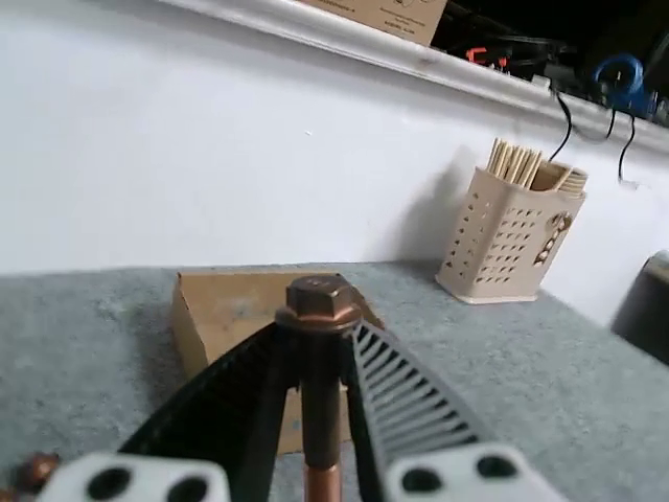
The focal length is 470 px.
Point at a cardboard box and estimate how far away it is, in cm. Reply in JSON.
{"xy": [220, 307], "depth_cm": 42.0}
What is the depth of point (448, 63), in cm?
53.5
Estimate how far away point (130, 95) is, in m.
0.412
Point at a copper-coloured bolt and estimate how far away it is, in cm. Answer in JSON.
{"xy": [319, 300], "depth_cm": 11.7}
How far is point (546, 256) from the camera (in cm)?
64.1
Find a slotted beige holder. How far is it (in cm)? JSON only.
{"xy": [509, 232], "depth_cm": 58.2}
